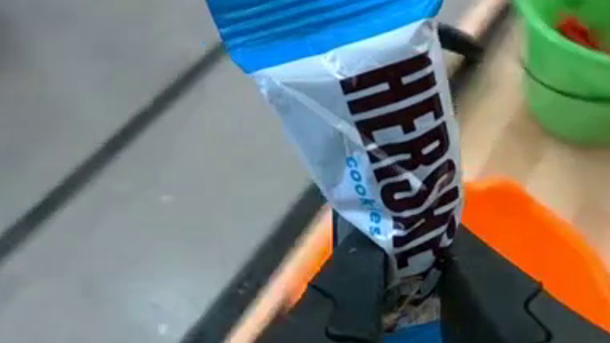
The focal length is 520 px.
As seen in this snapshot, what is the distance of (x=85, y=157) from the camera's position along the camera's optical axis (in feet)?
5.48

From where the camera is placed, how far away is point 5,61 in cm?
198.8

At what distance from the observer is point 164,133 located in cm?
167.3

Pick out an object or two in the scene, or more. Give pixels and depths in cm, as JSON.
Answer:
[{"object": "orange pail", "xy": [549, 262], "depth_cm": 28.4}, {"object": "blue-and-white candy bar", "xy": [367, 117], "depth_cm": 8.0}]

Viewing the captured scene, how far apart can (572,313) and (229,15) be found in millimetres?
65

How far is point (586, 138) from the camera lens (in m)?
0.43

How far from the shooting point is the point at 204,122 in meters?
1.67

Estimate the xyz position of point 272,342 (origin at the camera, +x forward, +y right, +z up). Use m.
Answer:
(0.062, -0.004, -0.020)

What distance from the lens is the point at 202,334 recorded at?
770mm

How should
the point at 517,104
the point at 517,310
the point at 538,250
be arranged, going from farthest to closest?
1. the point at 517,104
2. the point at 538,250
3. the point at 517,310

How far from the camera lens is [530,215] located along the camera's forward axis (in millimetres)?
280

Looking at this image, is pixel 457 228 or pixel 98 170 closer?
pixel 457 228

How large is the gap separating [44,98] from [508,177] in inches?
69.96

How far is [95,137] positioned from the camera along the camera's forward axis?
1.72 metres

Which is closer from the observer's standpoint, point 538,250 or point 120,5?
point 538,250

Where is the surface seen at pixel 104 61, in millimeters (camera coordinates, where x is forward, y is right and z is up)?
(1908, -701, 390)

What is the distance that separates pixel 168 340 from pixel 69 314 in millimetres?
282

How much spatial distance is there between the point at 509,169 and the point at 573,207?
0.205ft
